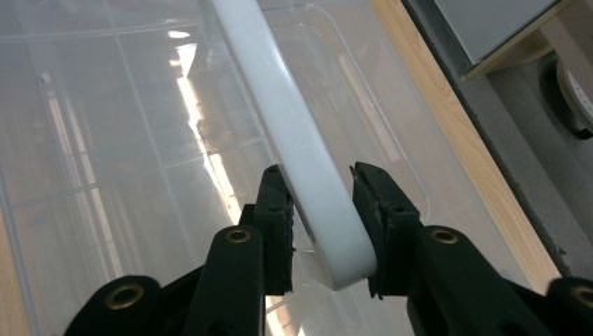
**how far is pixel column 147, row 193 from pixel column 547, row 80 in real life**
About 1.954 m.

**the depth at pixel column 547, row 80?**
About 1.537 m.

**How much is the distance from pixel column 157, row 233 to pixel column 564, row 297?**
About 0.271 m.

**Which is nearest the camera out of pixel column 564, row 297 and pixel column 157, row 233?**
Pixel column 564, row 297.

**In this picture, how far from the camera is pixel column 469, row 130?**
About 0.418 m.

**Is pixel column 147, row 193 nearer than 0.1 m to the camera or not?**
No.

